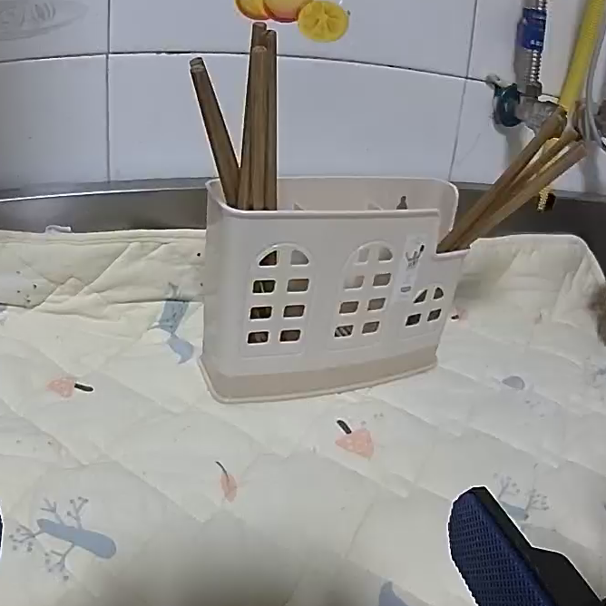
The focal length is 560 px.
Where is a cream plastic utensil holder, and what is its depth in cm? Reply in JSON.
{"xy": [333, 291], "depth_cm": 36.0}
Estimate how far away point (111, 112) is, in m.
0.42
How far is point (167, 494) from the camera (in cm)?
31.8
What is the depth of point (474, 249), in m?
0.52
